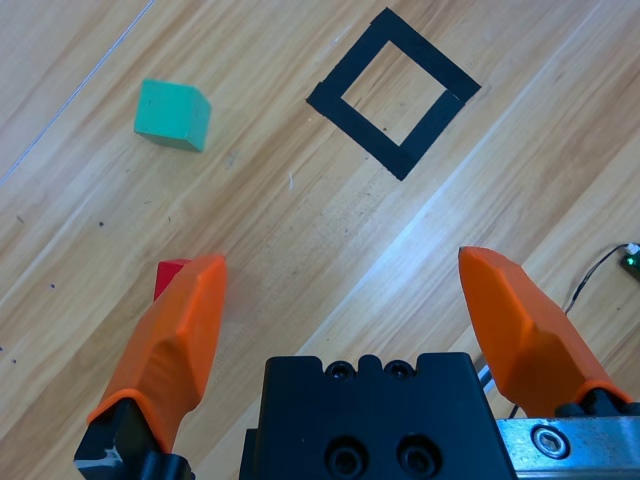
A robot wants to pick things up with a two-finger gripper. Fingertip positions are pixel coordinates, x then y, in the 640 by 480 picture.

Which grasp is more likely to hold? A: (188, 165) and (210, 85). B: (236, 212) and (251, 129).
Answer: A

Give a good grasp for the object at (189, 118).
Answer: [[132, 106], [228, 138]]

